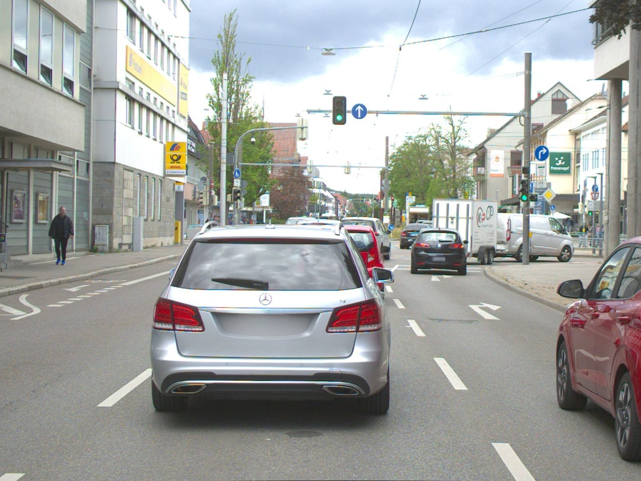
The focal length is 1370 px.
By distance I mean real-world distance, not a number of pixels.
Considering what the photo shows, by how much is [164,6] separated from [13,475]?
184 feet

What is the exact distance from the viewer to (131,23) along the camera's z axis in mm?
53801

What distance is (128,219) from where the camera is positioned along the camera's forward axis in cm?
5440

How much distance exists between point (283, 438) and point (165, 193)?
56.0 metres

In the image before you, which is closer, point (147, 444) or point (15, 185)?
point (147, 444)

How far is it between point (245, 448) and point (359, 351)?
1.05 metres

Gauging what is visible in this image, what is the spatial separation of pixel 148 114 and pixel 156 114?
2.45 metres

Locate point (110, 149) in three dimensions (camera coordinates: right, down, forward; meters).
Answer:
(-8.19, -3.52, 53.65)

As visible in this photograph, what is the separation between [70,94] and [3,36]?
7.54 metres

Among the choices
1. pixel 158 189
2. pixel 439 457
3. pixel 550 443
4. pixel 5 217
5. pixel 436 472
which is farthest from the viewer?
pixel 158 189

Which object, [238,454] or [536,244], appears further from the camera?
[536,244]

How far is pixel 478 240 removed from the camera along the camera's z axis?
51398 millimetres

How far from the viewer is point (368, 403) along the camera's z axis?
9533mm

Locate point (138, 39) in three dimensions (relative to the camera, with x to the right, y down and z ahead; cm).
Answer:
(-736, -804, 5545)

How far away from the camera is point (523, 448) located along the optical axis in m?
9.28

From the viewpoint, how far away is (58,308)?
2340cm

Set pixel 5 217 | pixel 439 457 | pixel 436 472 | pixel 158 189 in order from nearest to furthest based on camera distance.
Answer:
pixel 436 472 < pixel 439 457 < pixel 5 217 < pixel 158 189

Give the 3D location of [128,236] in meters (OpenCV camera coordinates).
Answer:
(-7.61, -0.15, 54.42)

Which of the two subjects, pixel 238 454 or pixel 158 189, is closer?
pixel 238 454

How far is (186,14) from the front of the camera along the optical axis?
236 ft

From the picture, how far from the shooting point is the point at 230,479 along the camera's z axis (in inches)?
320

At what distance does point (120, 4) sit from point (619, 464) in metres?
47.0

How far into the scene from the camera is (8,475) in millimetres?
8158
